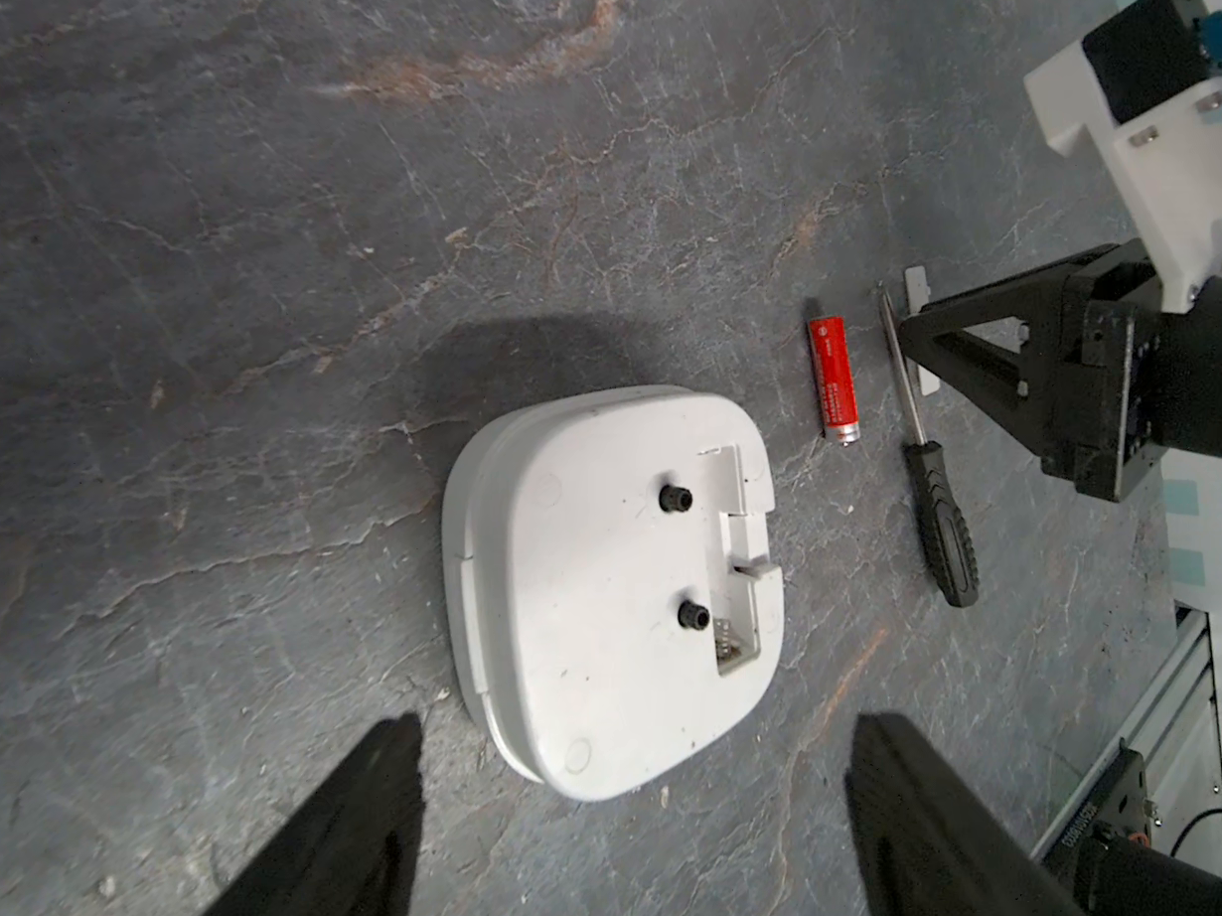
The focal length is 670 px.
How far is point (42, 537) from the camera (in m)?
0.128
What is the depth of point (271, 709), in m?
0.150
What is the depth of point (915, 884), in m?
0.077
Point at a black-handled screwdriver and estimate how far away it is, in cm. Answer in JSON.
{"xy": [940, 518], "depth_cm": 30.4}
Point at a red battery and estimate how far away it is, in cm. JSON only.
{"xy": [828, 328], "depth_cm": 26.2}
